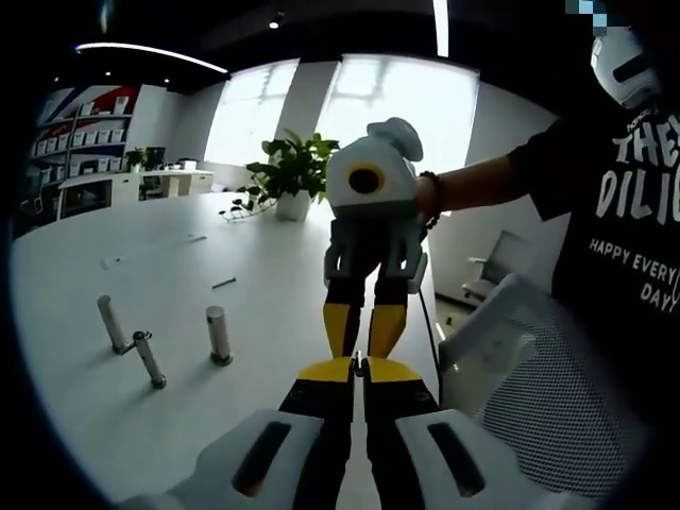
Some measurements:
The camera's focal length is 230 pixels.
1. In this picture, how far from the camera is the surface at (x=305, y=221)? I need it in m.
0.901
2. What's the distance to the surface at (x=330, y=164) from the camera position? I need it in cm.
15.8
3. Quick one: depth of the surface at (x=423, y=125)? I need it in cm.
217.0
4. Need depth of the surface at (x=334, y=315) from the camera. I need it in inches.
6.0
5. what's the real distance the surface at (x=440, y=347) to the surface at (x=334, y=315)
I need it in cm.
24.5
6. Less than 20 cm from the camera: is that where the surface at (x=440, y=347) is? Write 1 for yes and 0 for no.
0
